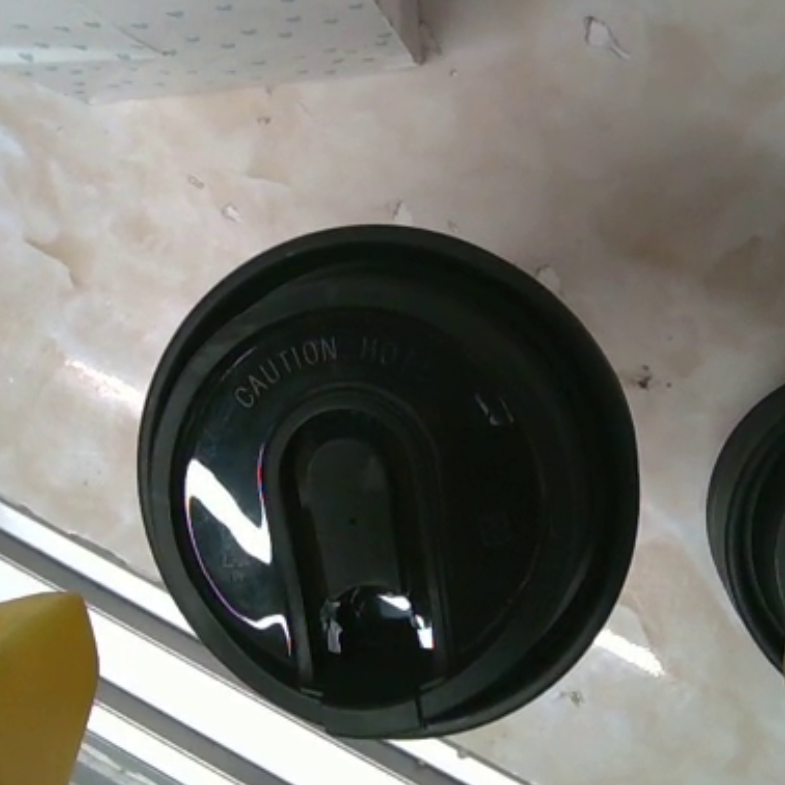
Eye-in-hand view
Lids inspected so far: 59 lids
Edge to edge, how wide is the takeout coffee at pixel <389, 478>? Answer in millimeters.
Best guess: 82 mm.
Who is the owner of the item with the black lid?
The photo does not show who owns the item, so this cannot be determined.
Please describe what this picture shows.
The picture shows a black lid with raised lettering on a mottled beige surface, with part of another dark round object at the right edge, a patterned pale object at the top and a yellow tip at the lower left.
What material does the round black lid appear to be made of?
The round black lid appears to be made of plastic.
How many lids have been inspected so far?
A total of 59 lids have been inspected so far.
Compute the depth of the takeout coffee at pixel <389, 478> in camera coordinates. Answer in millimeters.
Around 125 mm.
